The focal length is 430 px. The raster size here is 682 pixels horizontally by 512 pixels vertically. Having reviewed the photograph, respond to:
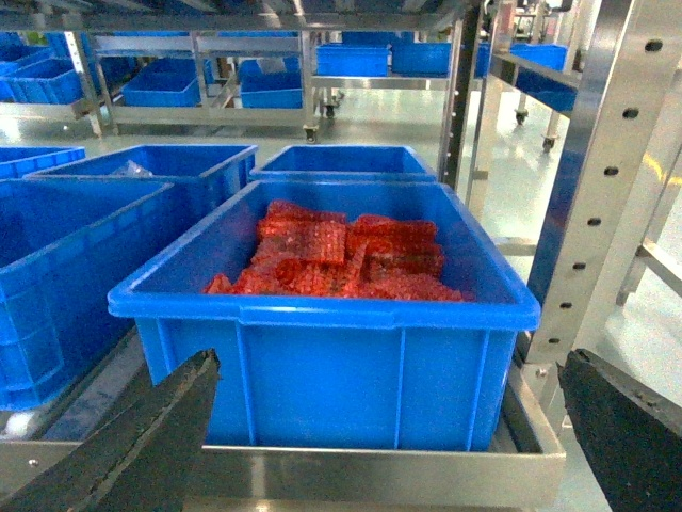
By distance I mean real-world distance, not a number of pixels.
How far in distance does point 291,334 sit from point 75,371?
327 mm

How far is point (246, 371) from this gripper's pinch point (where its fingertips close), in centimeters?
28.6

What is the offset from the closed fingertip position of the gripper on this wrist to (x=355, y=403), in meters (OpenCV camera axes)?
(-0.003, 0.100, 0.275)

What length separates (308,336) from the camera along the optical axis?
1.132 feet

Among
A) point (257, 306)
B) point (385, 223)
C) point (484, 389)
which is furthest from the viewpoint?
point (385, 223)

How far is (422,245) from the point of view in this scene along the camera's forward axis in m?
0.683

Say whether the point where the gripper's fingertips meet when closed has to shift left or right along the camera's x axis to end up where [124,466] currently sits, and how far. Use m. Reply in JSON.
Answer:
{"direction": "left", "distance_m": 0.043}

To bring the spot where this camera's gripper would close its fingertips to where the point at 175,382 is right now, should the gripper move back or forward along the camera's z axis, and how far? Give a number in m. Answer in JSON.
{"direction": "back", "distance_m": 0.018}

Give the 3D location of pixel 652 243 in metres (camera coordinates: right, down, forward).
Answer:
(0.806, -0.057, 1.120)

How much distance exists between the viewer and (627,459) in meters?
0.080

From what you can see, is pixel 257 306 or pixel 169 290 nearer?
pixel 257 306

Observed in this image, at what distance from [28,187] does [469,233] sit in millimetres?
794

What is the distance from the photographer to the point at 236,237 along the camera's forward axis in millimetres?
624

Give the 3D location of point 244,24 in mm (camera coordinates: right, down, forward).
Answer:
(-247, -575, 1009)

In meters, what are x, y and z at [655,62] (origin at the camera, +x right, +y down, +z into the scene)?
(0.243, -0.160, 0.335)

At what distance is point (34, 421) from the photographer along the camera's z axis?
0.447 m

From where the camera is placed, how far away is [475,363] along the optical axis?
352mm

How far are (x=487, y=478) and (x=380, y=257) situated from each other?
1.166 ft

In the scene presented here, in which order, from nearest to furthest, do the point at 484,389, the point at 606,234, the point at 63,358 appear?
the point at 484,389
the point at 606,234
the point at 63,358

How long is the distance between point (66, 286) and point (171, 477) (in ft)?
1.632

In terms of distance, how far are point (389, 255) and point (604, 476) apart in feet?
1.931

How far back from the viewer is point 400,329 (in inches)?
13.28

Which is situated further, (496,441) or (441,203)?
(441,203)

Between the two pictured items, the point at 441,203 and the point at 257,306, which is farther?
the point at 441,203

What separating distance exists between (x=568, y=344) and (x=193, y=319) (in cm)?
40.1

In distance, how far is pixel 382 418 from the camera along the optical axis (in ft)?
1.255

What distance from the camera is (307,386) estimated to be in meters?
0.370
